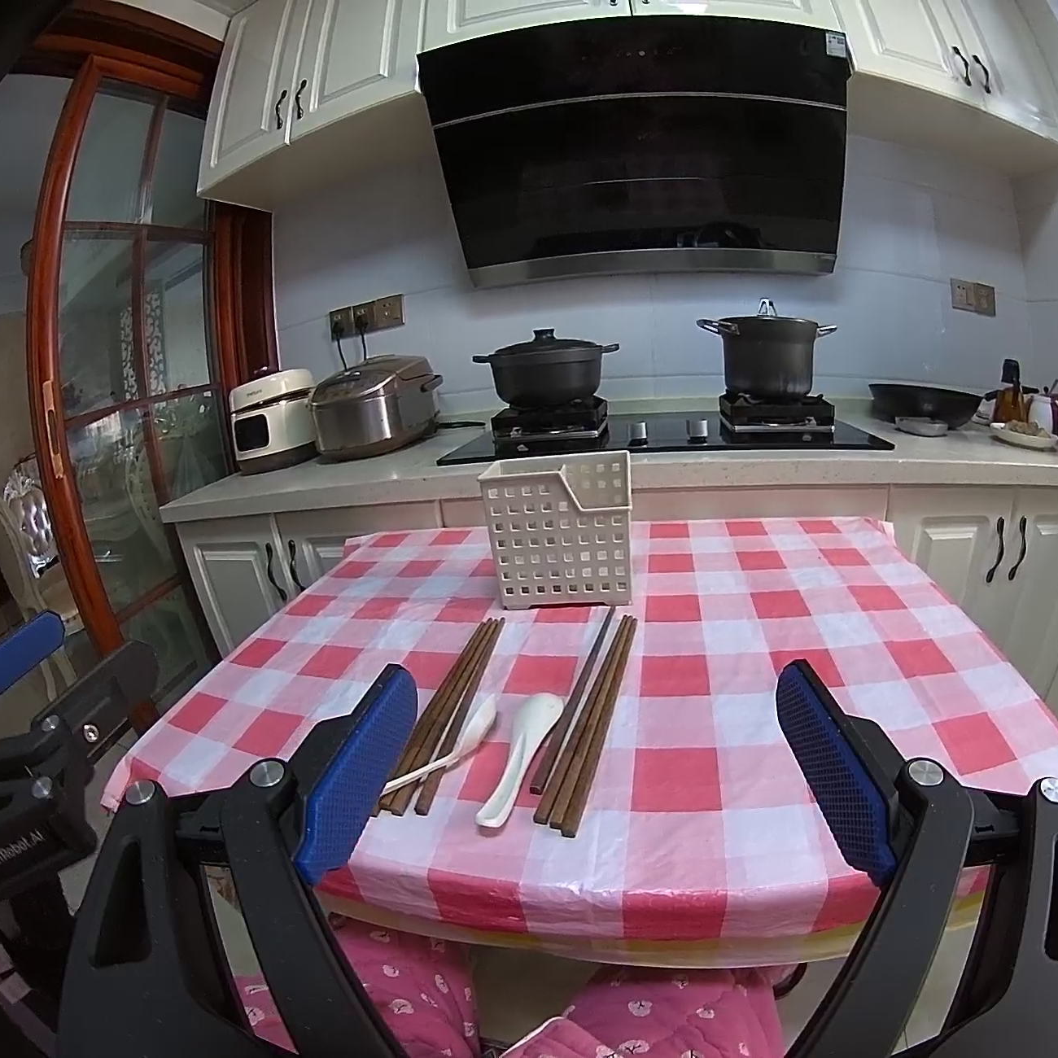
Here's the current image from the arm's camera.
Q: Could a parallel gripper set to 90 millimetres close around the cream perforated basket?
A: nope
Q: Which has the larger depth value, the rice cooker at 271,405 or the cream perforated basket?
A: rice cooker
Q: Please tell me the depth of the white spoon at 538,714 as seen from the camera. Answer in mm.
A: 351
